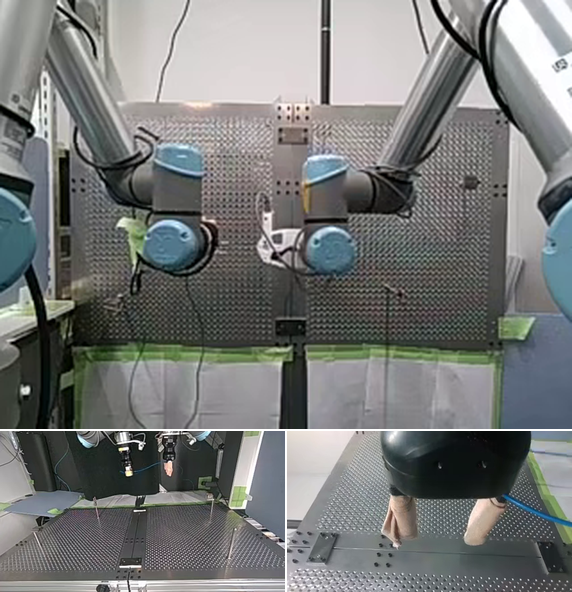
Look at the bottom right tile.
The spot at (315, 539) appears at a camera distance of 0.581 meters.
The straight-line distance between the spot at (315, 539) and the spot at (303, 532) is 0.051 meters.
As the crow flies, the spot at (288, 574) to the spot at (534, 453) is 1.035 meters.
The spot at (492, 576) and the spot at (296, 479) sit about 1.489 meters from each other.
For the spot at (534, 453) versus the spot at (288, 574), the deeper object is the spot at (534, 453).
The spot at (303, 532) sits 0.598 meters from the camera.
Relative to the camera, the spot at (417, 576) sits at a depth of 0.518 meters.
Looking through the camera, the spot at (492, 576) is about 0.523 meters away.
